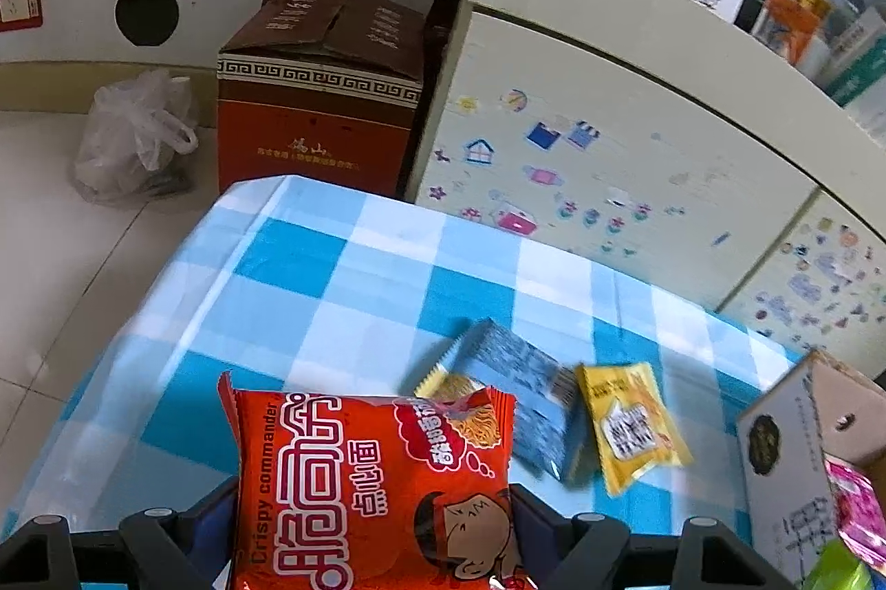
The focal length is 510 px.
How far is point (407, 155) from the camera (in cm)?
50.0
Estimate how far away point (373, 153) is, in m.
0.494
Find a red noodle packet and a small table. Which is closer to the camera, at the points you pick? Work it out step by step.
Red noodle packet: pixel (372, 504), depth ~ 12.3 cm
Small table: pixel (324, 256), depth ~ 29.4 cm
Compare the depths: 12.3 < 29.4
Closer: red noodle packet
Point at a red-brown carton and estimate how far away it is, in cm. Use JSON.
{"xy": [324, 98], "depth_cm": 44.7}
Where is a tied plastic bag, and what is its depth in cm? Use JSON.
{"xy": [135, 136], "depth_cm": 55.3}
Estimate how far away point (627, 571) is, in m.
0.083
